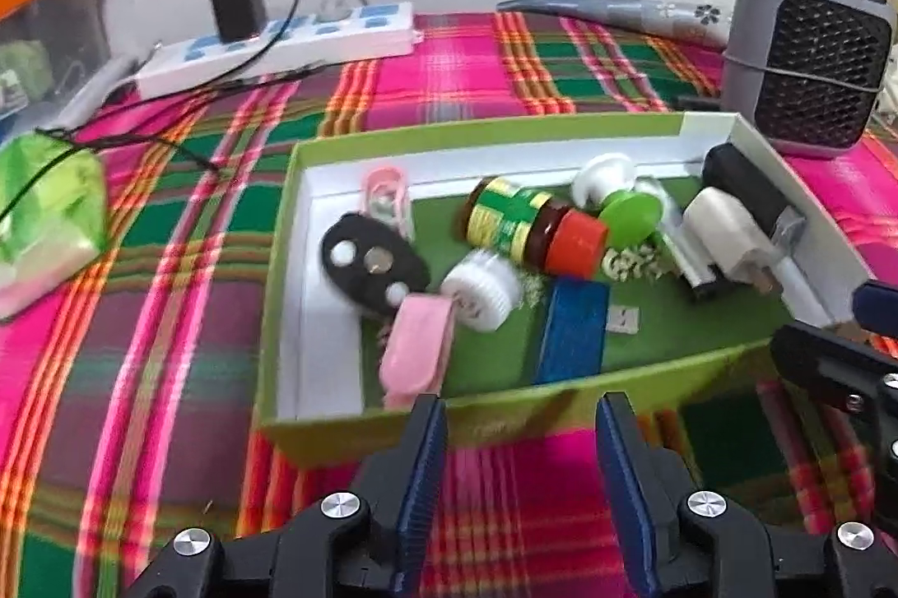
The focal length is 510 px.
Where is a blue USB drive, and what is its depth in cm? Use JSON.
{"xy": [571, 331], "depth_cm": 18.0}
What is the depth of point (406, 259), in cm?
19.9
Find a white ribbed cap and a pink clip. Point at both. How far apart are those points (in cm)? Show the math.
White ribbed cap: at (482, 289), depth ~ 17.8 cm
Pink clip: at (416, 347), depth ~ 16.1 cm
Gap in the image plane ~ 2.8 cm
Depth gap = 17.8 - 16.1 = 1.7 cm
Total distance = sqrt(gap in the image plane**2 + depth gap**2) = sqrt(2.8**2 + 1.7**2) = 3.3 cm
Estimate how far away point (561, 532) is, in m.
0.145
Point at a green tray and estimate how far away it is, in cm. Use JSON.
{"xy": [371, 424], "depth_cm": 13.6}
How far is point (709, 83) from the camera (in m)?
0.376
